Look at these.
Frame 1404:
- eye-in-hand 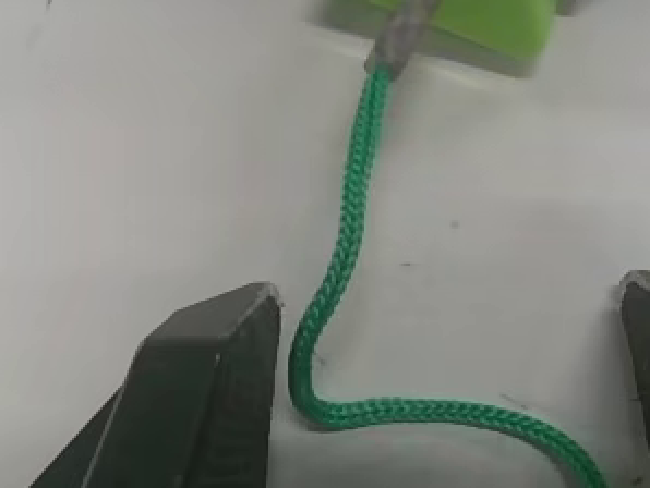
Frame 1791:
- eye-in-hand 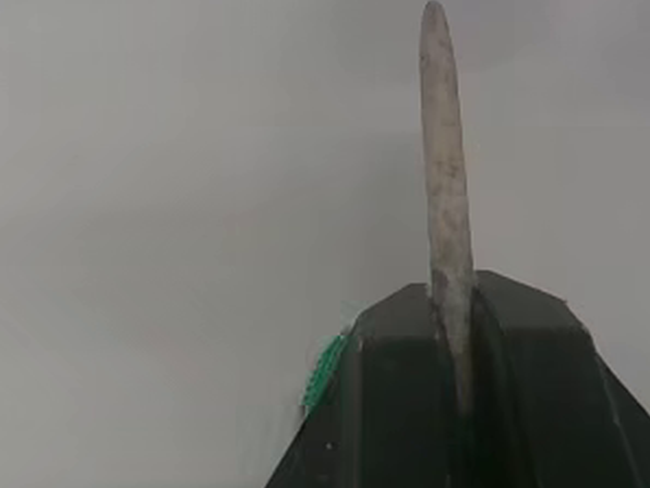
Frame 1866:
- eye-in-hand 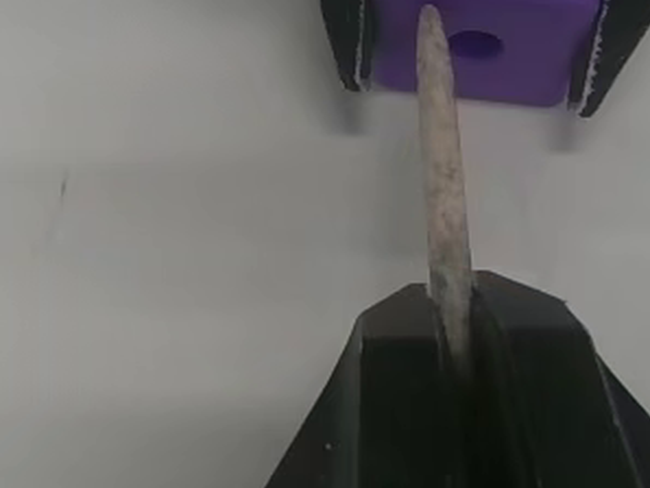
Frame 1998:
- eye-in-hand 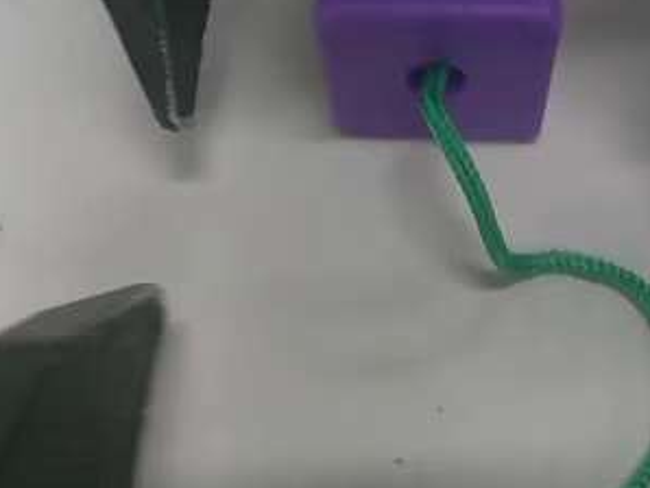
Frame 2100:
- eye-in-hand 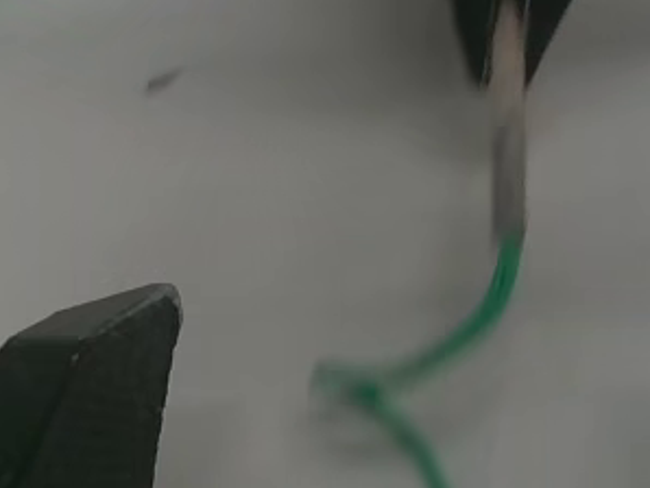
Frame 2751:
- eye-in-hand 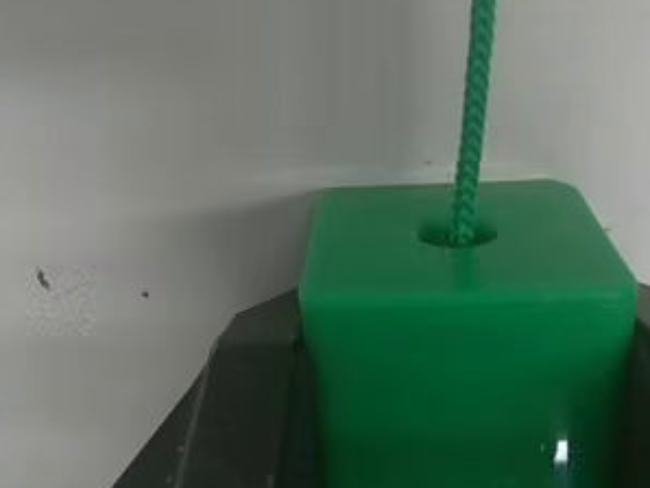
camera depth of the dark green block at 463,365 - 7 centimeters.
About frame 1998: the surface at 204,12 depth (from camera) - 11 centimeters.
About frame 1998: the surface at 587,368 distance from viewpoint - 11 centimeters.
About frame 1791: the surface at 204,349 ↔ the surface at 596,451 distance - 7 centimeters.
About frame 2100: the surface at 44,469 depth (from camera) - 7 centimeters.
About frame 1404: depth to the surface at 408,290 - 10 centimeters.
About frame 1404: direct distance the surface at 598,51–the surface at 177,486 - 8 centimeters.
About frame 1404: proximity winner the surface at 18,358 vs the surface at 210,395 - The surface at 210,395.
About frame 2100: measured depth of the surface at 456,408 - 13 centimeters.
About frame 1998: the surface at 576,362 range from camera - 11 centimeters.
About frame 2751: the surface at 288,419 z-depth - 7 centimeters.
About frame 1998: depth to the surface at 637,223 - 11 centimeters.
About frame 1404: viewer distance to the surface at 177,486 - 6 centimeters.
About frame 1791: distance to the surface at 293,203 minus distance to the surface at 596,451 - 7 centimeters.
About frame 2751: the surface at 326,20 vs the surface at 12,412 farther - The surface at 12,412.
